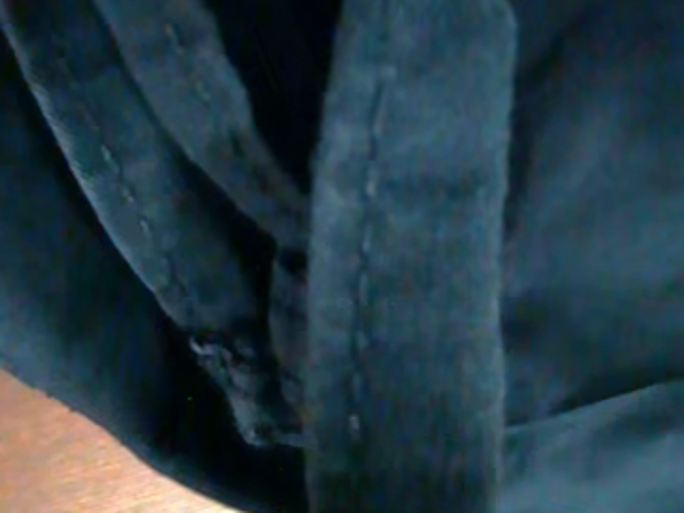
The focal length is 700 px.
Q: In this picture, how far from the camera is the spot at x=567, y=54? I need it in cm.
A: 25.5cm
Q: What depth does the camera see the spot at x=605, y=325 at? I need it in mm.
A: 267mm
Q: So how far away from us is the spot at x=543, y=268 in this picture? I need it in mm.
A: 267mm
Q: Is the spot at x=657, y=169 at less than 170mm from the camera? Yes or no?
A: No
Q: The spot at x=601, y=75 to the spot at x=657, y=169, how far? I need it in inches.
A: 1.6in
